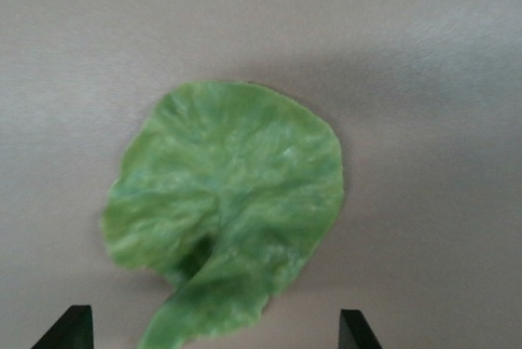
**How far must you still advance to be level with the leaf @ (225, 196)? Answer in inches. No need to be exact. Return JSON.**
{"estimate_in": 2}

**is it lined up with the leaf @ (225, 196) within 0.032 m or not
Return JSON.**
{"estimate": false}

